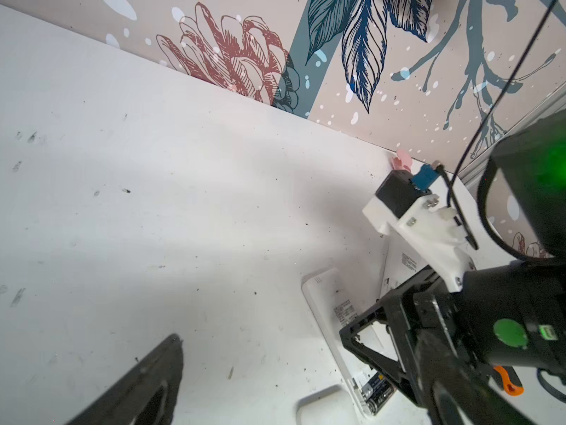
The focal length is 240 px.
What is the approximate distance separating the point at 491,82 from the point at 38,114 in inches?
31.86

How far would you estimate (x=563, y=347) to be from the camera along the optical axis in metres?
0.115

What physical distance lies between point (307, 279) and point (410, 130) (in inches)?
20.65

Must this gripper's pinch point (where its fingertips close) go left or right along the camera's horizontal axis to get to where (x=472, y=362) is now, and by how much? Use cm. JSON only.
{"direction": "right", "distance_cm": 11.6}

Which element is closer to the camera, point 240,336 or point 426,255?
point 426,255

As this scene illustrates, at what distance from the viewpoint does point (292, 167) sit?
1.272ft

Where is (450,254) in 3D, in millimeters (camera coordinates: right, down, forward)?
(121, 28, 164)

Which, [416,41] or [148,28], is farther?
[416,41]

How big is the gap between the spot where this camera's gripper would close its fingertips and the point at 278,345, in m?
0.146

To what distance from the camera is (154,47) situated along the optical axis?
0.421 metres

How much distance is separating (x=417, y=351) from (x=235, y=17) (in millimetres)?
493

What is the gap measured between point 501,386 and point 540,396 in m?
0.099

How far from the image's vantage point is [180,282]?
224 mm

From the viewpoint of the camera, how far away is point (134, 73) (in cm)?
36.4

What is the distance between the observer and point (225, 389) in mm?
192

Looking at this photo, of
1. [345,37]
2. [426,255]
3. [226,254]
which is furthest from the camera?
[345,37]

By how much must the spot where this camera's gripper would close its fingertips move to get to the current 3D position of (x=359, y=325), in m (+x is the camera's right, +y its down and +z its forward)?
(0.061, 0.042, 0.109)

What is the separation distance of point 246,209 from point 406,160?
404 mm

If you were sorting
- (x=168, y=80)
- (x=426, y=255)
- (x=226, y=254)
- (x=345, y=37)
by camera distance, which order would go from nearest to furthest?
(x=426, y=255) → (x=226, y=254) → (x=168, y=80) → (x=345, y=37)

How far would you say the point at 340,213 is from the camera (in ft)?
1.214

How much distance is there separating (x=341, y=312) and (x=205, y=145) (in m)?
0.265

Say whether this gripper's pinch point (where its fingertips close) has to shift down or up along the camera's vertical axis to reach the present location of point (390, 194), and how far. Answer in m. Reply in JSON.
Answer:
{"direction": "up", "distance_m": 0.062}

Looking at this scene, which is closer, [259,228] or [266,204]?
[259,228]

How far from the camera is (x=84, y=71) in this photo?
327mm

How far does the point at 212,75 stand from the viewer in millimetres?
461

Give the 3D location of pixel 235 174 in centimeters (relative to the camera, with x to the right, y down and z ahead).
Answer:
(-6.3, -4.9, 32.9)

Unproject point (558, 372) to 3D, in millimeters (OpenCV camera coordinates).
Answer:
(149, 81, 121)
